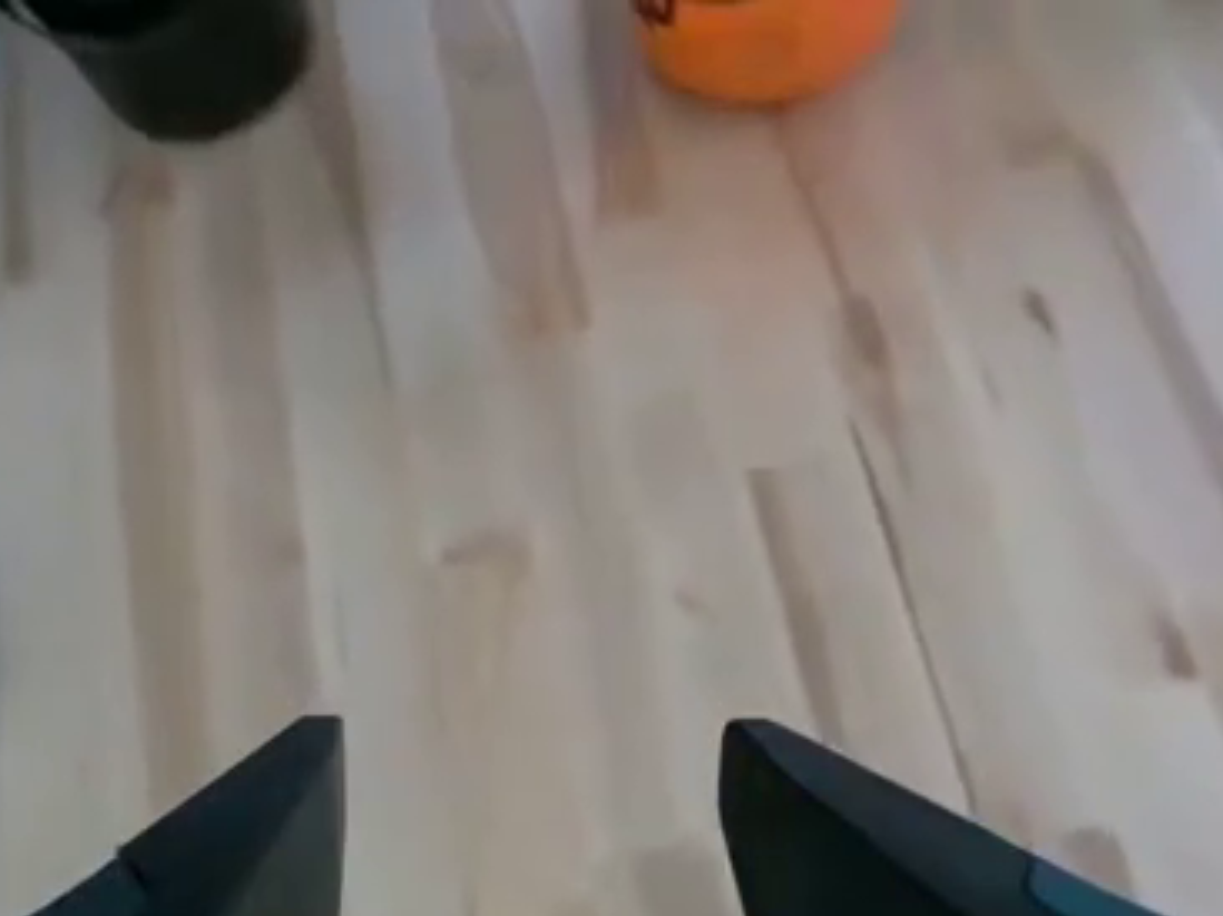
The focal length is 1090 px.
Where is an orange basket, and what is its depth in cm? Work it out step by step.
Pixel: (753, 51)
Endpoints: (646, 51), (880, 51)
Size in the image = 880 - 646 = 234 px
True size ≈ 9.8 cm
Depth = focal length · true size / size in the image = 1090 · 9.8 / 234 = 45.6 cm
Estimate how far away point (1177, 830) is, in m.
0.359
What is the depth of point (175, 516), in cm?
45.8
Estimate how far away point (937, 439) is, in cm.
41.7
